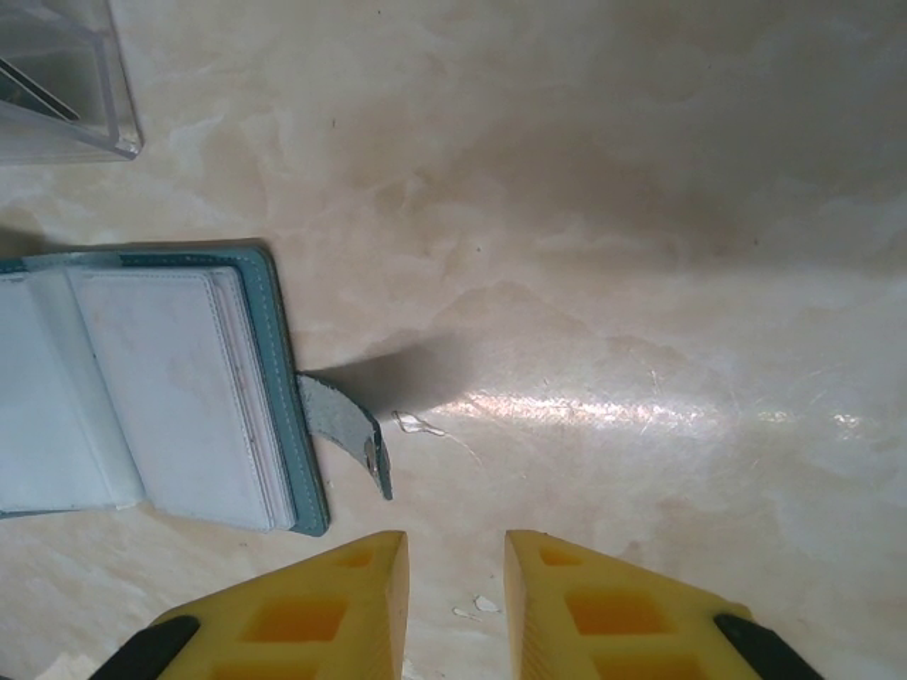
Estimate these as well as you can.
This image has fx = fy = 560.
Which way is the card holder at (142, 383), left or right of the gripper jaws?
left
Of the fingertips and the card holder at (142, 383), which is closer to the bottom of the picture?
the fingertips
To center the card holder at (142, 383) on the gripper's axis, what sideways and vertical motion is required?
left by 4.2 inches, then down by 0.9 inches
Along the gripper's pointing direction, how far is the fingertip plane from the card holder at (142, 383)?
3.8 inches
